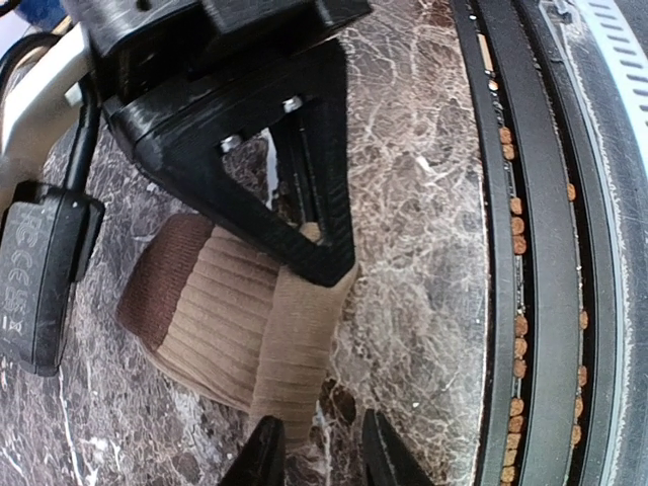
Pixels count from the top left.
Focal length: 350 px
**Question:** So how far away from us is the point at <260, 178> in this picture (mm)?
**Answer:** around 166mm

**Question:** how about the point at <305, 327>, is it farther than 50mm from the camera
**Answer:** yes

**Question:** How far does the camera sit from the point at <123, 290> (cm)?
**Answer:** around 17.2cm

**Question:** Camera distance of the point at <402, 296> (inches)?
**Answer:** around 5.3in

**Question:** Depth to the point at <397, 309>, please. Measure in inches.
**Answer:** around 5.2in

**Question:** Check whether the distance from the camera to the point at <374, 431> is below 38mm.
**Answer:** no

